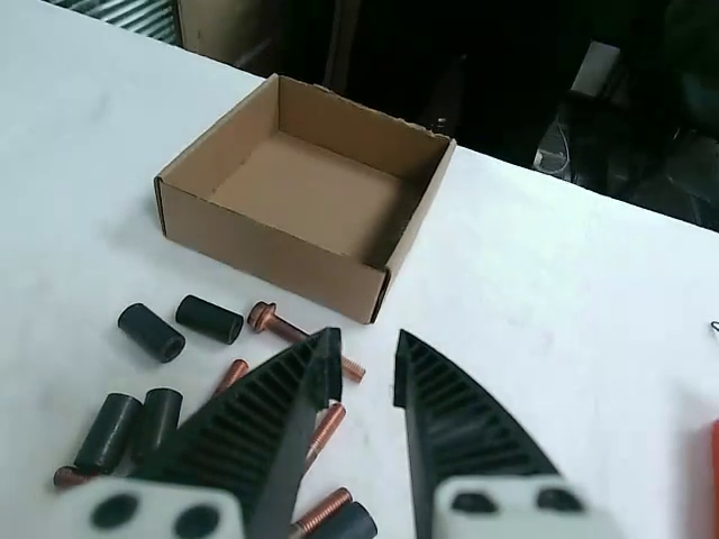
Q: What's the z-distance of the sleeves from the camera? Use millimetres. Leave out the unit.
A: 270
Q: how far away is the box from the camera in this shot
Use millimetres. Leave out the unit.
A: 301
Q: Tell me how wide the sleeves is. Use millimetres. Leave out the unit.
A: 18
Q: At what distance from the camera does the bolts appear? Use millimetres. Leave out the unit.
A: 296
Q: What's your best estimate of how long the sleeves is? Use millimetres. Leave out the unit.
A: 37
